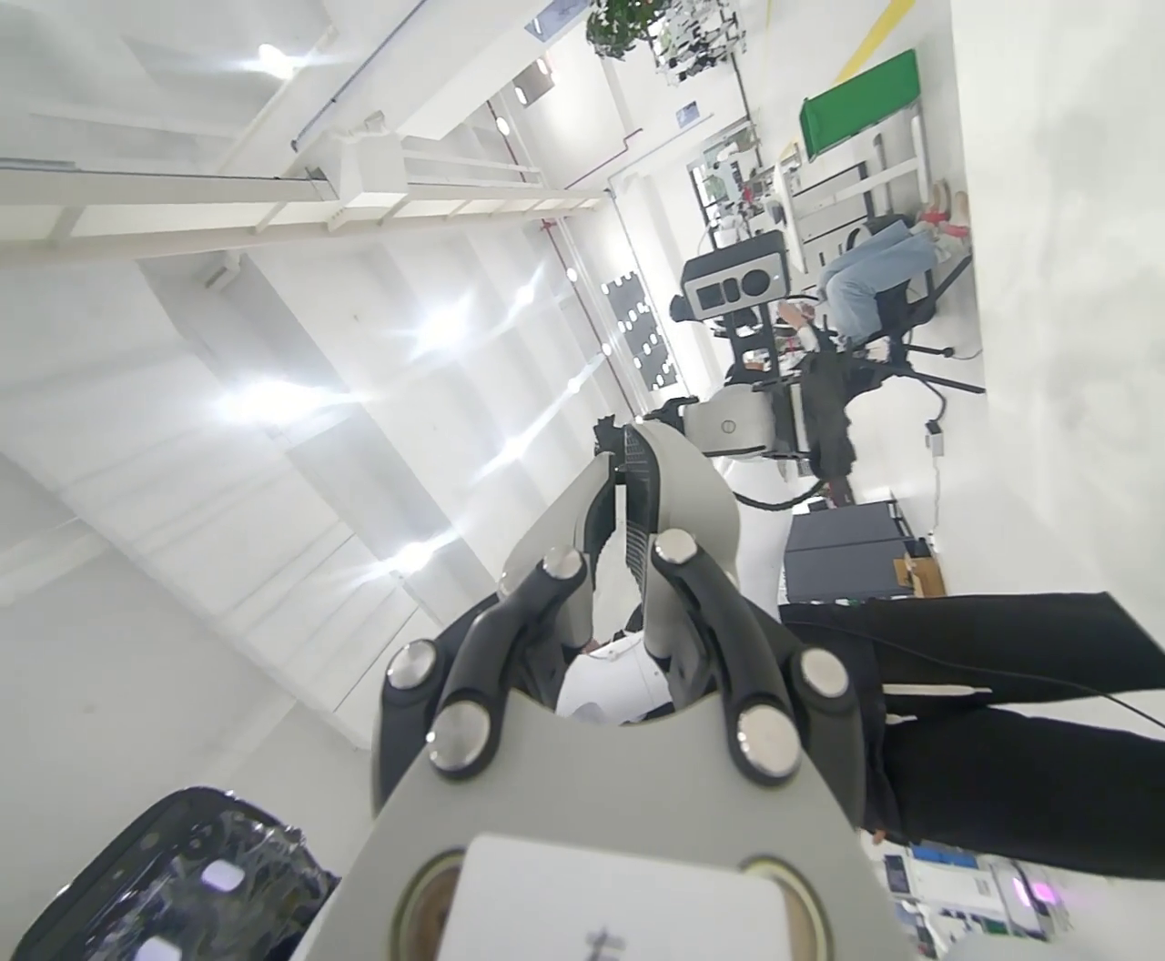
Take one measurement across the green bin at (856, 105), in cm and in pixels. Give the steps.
Actual size ≈ 21.8 cm
Opposite edges: (847, 81), (871, 124)
Size in pixels = √((871 − 847)² + (124 − 81)²) = 49 px
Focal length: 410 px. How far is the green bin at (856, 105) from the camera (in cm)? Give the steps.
Depth = focal length × actual size ÷ size in pixels = 410 × 21.8 ÷ 49 = 182.4 cm
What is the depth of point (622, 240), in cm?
685.6
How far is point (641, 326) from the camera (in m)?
7.136
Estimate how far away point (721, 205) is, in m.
5.609
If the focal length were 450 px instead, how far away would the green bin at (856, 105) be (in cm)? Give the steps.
Depth = focal length × actual size ÷ size in pixels = 450 × 21.8 ÷ 49 = 200.2 cm
